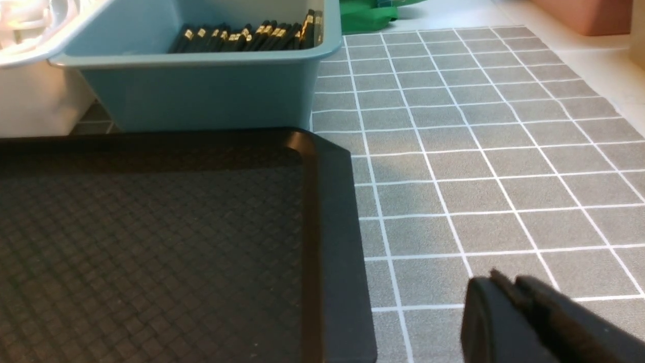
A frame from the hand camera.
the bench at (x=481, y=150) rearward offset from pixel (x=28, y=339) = 127 mm
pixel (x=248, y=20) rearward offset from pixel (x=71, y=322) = 323 mm
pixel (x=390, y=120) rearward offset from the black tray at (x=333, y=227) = 152 mm
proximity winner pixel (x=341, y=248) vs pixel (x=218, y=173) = pixel (x=341, y=248)
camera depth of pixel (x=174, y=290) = 276 mm
